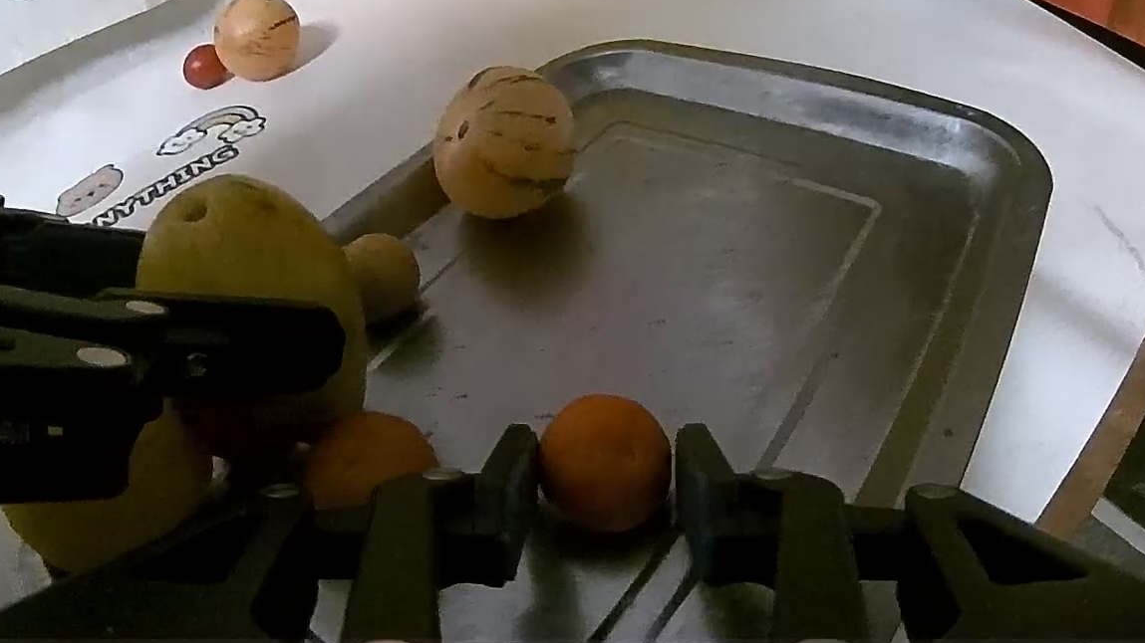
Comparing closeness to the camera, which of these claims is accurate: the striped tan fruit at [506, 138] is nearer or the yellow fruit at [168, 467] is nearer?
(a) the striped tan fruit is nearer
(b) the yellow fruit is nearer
(b)

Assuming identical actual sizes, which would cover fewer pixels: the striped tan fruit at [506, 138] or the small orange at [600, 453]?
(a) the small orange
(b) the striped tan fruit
(b)

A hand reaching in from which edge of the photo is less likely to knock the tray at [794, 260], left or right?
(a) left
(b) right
(a)

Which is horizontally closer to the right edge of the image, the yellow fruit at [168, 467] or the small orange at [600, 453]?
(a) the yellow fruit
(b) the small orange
(b)

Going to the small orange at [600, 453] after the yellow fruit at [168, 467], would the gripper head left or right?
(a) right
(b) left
(a)

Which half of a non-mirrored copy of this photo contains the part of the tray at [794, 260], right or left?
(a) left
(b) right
(b)

